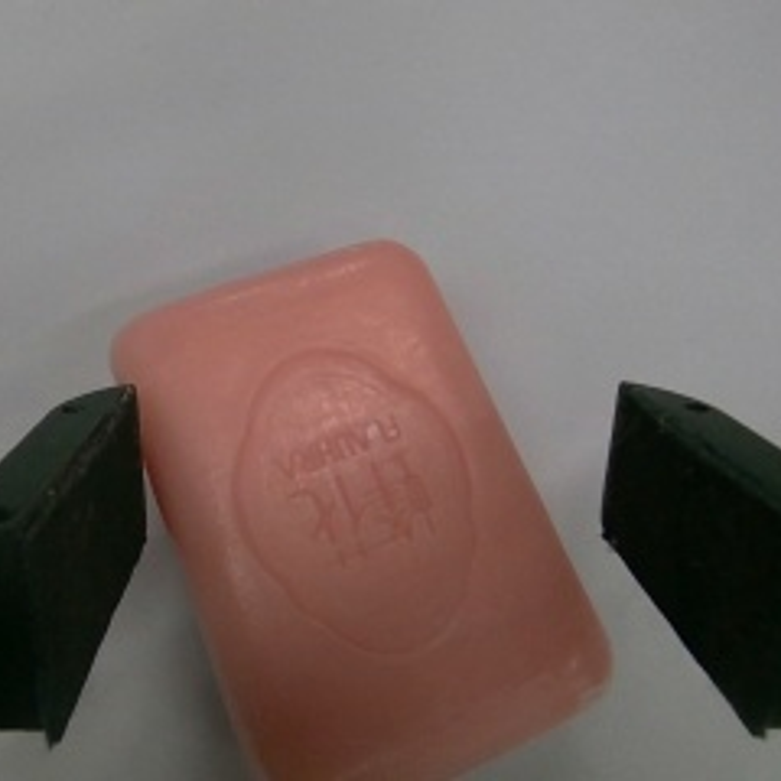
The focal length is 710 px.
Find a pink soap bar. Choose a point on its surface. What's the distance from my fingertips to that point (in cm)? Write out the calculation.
Where the fingertips would meet: pixel (363, 437), depth ≈ 11.4 cm
Pink soap bar: pixel (405, 636), depth ≈ 9.6 cm
Ahead = object depth - fingertip depth = 9.6 - 11.4 = -1.8 cm
Right of the fingertips ≈ 0.4 cm
Down from the fingertips ≈ 2.6 cm
Straight-line distance = sqrt(ahead^2 + right^2 + down^2) = sqrt((-1.8)^2 + 0.4^2 + 2.6^2) = 3.2 cm
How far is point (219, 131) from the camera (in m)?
0.150
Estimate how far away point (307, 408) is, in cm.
10.6
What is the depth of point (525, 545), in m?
0.102
